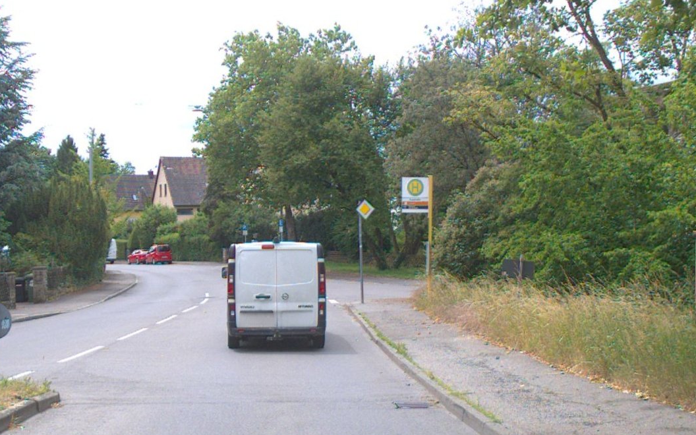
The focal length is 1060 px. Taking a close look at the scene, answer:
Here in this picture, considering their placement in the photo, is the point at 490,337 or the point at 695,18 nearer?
the point at 695,18

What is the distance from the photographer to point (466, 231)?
29.6m

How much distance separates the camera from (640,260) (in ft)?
61.4

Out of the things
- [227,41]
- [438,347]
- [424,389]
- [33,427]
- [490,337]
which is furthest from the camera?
[227,41]

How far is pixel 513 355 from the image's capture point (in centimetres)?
1604

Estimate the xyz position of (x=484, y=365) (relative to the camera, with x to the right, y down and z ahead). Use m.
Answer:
(1.90, 1.96, 14.86)

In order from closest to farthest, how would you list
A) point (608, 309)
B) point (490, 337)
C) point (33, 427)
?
1. point (33, 427)
2. point (608, 309)
3. point (490, 337)

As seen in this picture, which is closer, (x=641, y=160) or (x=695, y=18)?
(x=695, y=18)

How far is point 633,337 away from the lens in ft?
39.7

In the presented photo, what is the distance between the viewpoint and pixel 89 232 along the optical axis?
46.1 meters

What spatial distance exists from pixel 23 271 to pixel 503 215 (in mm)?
23267

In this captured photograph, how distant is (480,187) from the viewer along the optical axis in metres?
30.9

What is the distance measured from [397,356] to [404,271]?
40.2 metres

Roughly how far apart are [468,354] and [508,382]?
3883 mm

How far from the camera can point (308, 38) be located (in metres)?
71.1

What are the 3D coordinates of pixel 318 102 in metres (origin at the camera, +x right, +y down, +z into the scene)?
(-1.63, -5.84, 57.17)

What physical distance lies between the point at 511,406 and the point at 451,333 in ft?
33.2

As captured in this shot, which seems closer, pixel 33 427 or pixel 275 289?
pixel 33 427

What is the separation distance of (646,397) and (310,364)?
6.93 m

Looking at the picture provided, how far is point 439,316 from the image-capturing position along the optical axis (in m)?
25.0

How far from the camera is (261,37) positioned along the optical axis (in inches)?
2736

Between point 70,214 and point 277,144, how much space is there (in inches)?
605

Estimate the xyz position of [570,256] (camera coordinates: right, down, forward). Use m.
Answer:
(4.03, 0.67, 19.59)
